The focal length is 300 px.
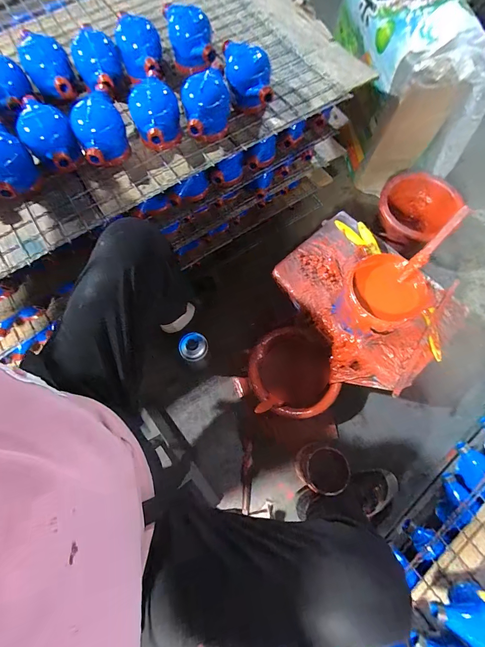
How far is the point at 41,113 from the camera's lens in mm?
494

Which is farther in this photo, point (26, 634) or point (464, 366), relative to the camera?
point (464, 366)

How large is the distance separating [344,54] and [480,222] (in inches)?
28.51

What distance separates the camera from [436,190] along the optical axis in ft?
2.935

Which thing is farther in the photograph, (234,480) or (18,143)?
(234,480)

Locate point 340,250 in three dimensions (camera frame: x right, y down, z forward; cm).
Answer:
(24.0, -17.9, 74.7)

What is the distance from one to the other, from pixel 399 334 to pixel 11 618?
71.0cm

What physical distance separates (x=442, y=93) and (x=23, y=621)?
3.591ft

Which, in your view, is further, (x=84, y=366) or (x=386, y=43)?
(x=386, y=43)

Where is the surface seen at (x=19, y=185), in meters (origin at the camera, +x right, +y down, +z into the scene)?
(-0.376, -0.233, 0.515)

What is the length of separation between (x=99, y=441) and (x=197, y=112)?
538 mm

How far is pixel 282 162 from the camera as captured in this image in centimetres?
72.5

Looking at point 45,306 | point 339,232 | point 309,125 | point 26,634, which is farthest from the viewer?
point 339,232

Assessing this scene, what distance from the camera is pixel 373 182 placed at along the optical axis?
105.7 centimetres

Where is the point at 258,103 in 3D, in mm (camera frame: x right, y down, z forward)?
(32, -445, 619)

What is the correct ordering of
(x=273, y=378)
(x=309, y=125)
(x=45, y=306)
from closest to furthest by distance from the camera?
(x=45, y=306), (x=309, y=125), (x=273, y=378)

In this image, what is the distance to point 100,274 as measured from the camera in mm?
424

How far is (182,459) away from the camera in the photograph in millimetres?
730

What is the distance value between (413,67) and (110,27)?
0.723 meters

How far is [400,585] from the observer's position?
0.967 ft

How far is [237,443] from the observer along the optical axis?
2.458ft

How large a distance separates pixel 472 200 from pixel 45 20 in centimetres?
133.8

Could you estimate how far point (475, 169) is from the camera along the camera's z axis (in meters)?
1.101
